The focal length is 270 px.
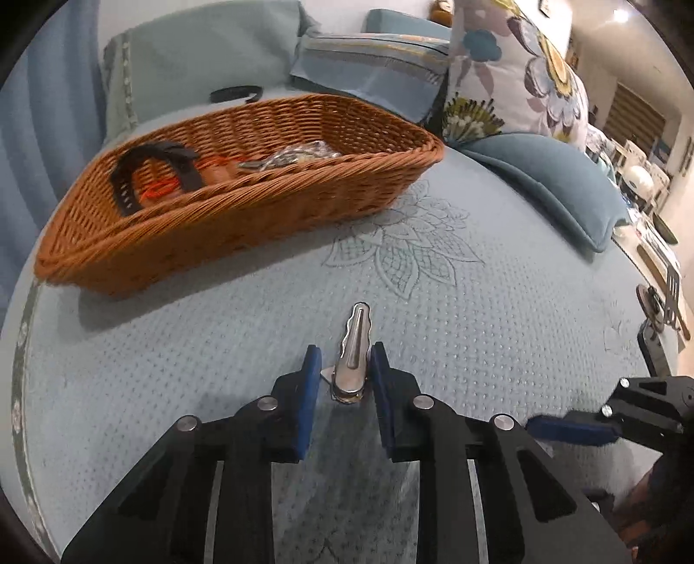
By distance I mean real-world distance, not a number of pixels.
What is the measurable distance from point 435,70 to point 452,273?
453 millimetres

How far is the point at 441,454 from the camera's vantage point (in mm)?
55

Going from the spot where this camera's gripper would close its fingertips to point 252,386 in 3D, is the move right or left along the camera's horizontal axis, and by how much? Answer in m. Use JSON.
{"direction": "left", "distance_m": 0.044}

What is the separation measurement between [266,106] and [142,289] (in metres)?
0.217

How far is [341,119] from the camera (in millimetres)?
246

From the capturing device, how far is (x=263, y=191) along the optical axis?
0.112 metres

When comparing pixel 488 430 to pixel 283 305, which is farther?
pixel 283 305

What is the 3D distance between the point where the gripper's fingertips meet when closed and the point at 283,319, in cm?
3.9

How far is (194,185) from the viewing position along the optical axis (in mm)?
126

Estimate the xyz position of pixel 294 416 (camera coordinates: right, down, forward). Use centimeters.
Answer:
(-1.6, 4.0, 7.4)

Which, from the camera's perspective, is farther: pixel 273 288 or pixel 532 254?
pixel 532 254

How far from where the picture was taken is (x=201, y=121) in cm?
20.1

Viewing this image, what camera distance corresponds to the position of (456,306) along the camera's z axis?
15.2 centimetres

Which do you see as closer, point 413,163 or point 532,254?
point 413,163

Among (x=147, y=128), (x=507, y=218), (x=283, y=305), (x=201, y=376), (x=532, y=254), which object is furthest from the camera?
(x=147, y=128)

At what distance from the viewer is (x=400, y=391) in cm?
8.5

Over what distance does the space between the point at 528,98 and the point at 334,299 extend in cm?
48.2

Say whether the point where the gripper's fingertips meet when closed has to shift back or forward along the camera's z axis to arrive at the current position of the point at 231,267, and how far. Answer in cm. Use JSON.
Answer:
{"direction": "forward", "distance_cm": 2.7}

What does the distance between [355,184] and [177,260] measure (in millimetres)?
115

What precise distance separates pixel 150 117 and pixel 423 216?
1010mm

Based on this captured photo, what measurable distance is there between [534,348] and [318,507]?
152 millimetres

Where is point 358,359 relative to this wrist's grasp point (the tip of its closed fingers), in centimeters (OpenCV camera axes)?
(0.6, -0.1, -0.8)

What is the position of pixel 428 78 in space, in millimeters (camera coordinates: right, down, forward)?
(155, -396, 375)

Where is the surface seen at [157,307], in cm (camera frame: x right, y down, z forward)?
(-11.6, 1.3, 13.4)

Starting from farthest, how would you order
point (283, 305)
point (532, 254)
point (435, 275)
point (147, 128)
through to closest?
point (147, 128) > point (532, 254) > point (435, 275) > point (283, 305)

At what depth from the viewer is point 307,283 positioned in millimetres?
155

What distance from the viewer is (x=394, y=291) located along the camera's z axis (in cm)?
15.5
